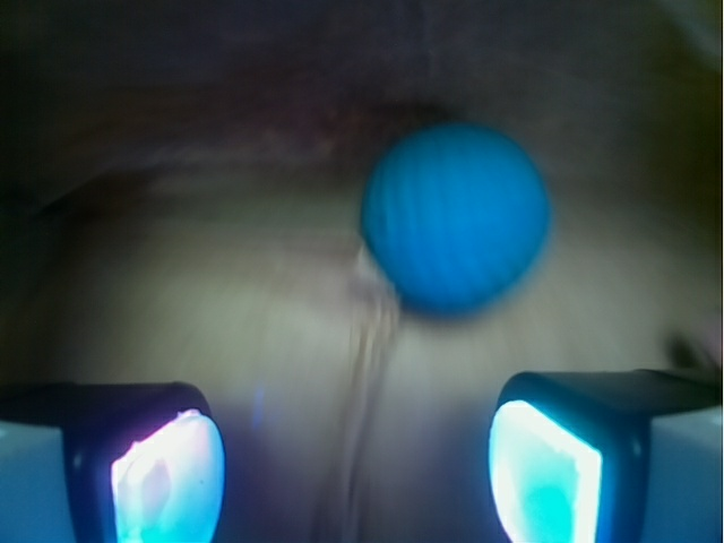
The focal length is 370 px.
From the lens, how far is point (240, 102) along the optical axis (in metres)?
0.08

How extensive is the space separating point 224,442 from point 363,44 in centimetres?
9.2

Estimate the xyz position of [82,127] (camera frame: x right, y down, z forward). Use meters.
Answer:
(-0.057, -0.033, 0.077)

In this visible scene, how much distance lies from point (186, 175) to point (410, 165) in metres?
0.06

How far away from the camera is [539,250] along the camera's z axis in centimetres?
7.5

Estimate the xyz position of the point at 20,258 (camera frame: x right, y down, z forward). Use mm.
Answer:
(-88, -5, 94)

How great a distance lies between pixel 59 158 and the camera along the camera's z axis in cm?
8.2

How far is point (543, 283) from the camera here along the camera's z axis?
9.8cm

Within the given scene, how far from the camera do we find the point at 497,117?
3.57 inches

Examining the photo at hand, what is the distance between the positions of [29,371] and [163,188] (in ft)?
0.19

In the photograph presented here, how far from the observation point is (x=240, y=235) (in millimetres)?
97

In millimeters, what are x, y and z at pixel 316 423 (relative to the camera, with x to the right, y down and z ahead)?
(-6, 34, 86)

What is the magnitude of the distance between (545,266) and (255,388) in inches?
3.22

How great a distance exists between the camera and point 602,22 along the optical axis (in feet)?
0.23

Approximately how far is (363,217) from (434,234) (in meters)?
0.02

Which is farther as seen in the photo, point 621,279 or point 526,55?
point 621,279

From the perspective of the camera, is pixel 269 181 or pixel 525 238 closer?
pixel 525 238

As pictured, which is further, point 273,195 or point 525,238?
point 273,195

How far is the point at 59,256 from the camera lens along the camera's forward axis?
0.311 ft

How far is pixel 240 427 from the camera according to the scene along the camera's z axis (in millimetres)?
86

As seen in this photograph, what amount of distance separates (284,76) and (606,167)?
8.8 cm
